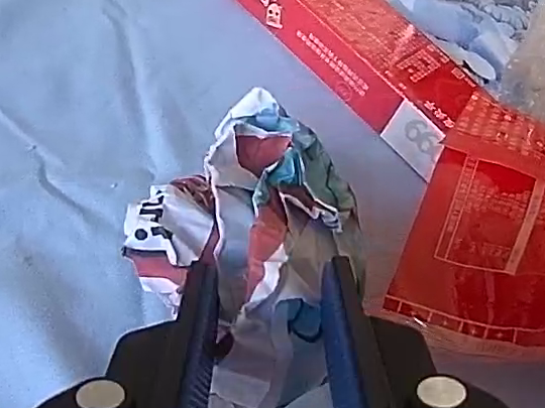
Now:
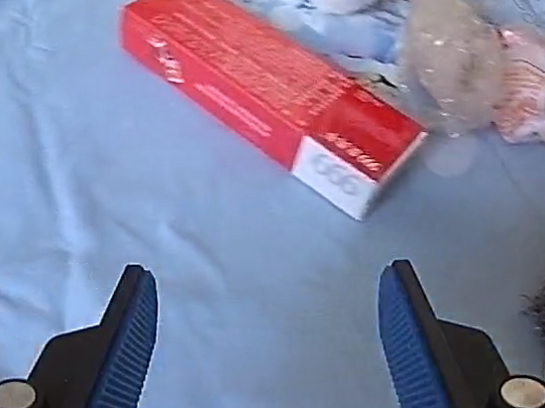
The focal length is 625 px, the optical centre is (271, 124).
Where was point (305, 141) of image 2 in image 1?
[403, 105]
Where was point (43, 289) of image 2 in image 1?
[123, 207]
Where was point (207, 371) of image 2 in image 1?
hidden
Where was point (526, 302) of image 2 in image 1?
out of view
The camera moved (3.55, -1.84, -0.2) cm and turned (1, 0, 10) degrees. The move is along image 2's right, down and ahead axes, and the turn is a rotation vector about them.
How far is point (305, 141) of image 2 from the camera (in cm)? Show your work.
Same point in image 1: (403, 105)
Lens distortion: small
With the camera's turn undone = (403, 105) rotated by (-1, 0, -10) degrees = (399, 93)
Parallax in x = 399 - 305 = 94 px
Pixels from centre = 399 - 271 = 128 px
Depth = (focal length * move right - pixels from centre * move ahead) / parallax = (625 * 3.55 - 128 * (-0.2)) / 94 = (2218.75 - (-25.6)) / 94 = 2244.35 / 94 = 23.9 cm
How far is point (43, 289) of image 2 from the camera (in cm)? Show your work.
Same point in image 1: (123, 207)
Lens distortion: too large to triangulate
Depth by eye: about 19.8 cm
